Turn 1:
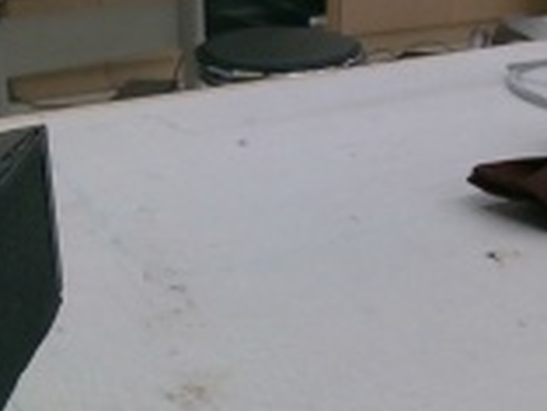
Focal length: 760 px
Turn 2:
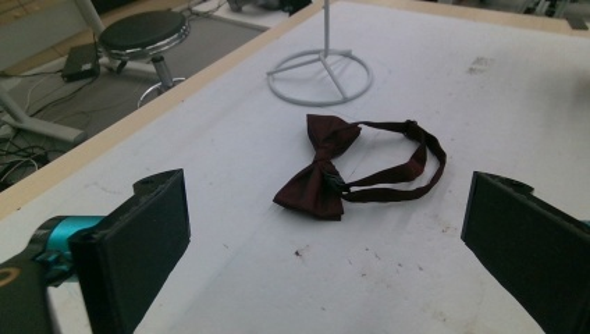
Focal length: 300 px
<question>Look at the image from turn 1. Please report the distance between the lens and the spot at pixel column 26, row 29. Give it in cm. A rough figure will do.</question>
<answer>180</answer>
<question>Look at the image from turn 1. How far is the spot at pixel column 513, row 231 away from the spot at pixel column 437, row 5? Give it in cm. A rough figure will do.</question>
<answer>298</answer>
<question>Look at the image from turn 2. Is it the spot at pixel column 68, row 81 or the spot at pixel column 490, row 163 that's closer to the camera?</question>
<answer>spot at pixel column 490, row 163</answer>
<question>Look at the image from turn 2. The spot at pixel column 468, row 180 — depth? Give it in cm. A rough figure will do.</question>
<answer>26</answer>
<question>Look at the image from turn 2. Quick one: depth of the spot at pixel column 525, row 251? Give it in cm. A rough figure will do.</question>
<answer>7</answer>
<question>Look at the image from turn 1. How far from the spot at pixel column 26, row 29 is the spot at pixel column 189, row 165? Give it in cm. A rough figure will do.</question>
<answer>160</answer>
